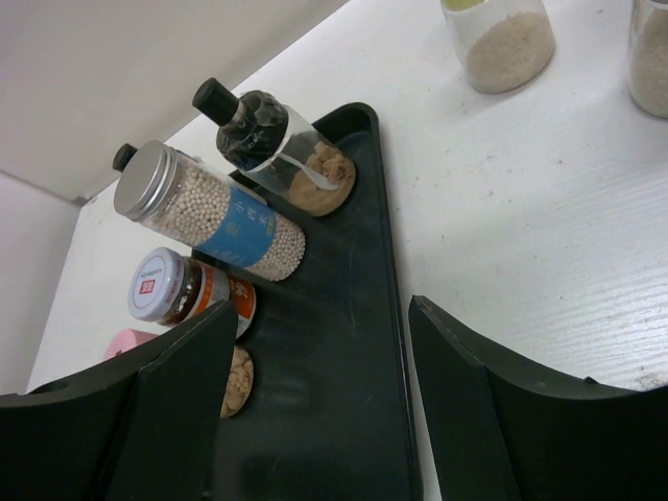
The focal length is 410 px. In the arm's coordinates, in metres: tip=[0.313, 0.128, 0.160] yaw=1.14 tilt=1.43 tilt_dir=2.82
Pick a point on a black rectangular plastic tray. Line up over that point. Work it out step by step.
Black rectangular plastic tray: pixel (324, 430)
Going straight down, the gripper lands at: (472, 377)
Gap right in the image ~ -0.114 m
Gap up in the image ~ -0.020 m
Image right, in the arm's axes = (cos(yaw), sin(yaw)) = (cos(1.14), sin(1.14)) = (0.418, 0.909)
Image up, in the arm's axes = (-sin(yaw), cos(yaw)) = (-0.909, 0.418)
Move = gap right * image right + gap up * image up = -0.114 * (0.418, 0.909) + (-0.020) * (-0.909, 0.418) = (-0.029, -0.112) m
Target = tip + move = (0.313, 0.128) + (-0.029, -0.112) = (0.284, 0.016) m
Distance to move = sqrt((-0.029)**2 + (-0.112)**2) = 0.116 m
Lined up to begin with (within 0.02 m)? 0.116 >= 0.02, so no
